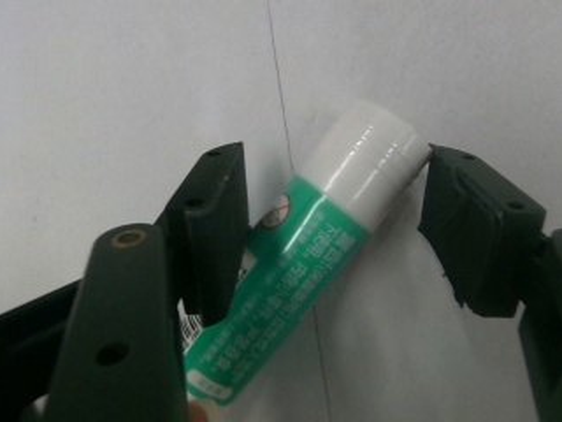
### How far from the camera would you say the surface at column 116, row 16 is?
13.1 centimeters

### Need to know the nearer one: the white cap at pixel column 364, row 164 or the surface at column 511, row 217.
The surface at column 511, row 217

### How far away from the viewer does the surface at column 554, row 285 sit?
5.8 centimeters

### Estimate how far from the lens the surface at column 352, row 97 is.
11.4 centimeters

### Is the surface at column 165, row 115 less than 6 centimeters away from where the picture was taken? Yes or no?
No

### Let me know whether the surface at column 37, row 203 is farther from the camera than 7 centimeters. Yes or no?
Yes

